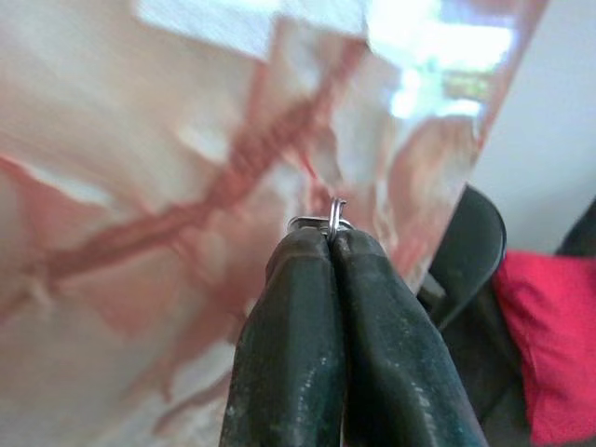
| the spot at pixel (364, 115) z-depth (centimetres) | 14.8 |
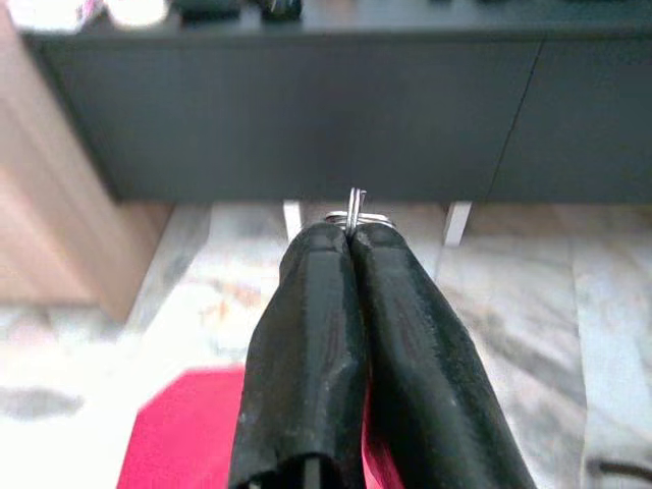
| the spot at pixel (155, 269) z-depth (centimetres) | 102.7 |
